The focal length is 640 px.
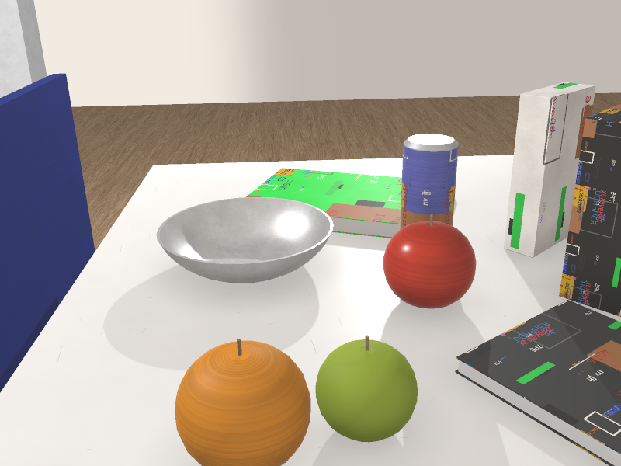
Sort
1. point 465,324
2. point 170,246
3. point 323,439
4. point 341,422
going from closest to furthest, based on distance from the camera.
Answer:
point 341,422
point 323,439
point 465,324
point 170,246

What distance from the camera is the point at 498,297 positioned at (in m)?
0.60

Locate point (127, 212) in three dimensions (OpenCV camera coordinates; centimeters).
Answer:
(-23.9, -2.7, 83.4)

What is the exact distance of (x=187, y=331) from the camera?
0.56 m

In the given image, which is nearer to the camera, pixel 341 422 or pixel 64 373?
pixel 341 422

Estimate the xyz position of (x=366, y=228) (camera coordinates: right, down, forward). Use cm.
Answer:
(6.6, -0.5, 74.5)

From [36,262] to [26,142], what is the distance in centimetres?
15.8

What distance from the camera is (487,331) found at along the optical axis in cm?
54.9

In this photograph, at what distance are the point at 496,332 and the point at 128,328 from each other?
1.051ft

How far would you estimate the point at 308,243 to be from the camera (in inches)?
27.14

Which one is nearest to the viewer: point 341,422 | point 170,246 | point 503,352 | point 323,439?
point 341,422

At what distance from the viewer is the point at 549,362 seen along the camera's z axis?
0.48 metres

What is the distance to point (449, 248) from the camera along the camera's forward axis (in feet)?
1.80

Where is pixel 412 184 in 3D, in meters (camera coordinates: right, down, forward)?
(0.099, -0.047, 0.621)

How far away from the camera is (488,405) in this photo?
0.46 meters

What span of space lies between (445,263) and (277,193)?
13.36 inches

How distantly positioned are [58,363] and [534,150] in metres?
0.49

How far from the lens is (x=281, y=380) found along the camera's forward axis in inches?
14.75

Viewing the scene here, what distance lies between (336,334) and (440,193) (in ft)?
0.58

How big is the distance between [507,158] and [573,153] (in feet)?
1.15

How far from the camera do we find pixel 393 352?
416 millimetres
